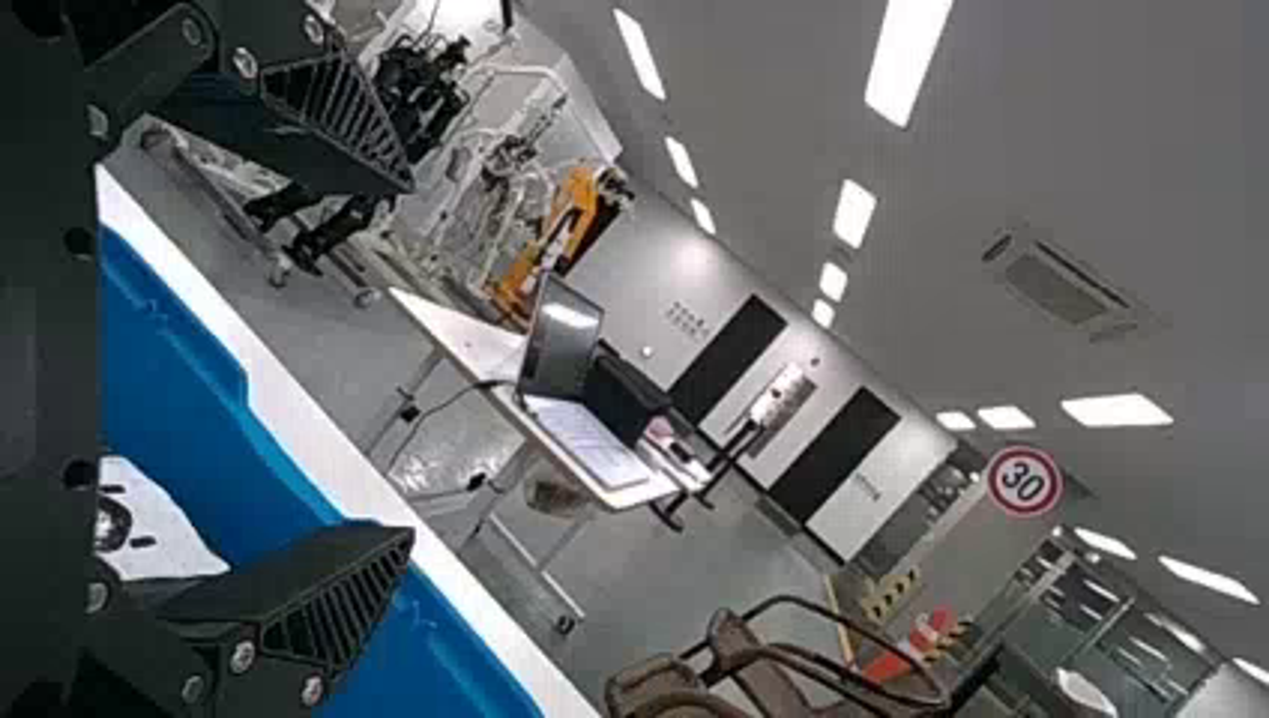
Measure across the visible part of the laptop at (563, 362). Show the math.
Real size ≈ 36.0 cm
Edge pixels: (542, 288), (597, 477)
Size in the image = sqrt((597 - 542)^2 + (477 - 288)^2) = 197 px
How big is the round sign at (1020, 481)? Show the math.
Real size ≈ 47.7 cm
Edge pixels: (989, 481), (1060, 481)
Size in the image = 1060 - 989 = 71 px
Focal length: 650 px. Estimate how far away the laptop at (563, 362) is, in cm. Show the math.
Distance from the camera = focal length * real size / size in the image = 650 * 36.0 / 197 = 118.8 cm
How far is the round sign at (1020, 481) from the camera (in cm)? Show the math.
Distance from the camera = focal length * real size / size in the image = 650 * 47.7 / 71 = 436.7 cm
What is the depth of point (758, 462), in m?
8.472
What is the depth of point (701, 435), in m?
8.390
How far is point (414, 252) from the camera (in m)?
4.989
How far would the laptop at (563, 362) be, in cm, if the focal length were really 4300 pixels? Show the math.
Distance from the camera = focal length * real size / size in the image = 4300 * 36.0 / 197 = 785.8 cm
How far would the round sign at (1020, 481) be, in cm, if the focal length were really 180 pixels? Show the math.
Distance from the camera = focal length * real size / size in the image = 180 * 47.7 / 71 = 120.9 cm
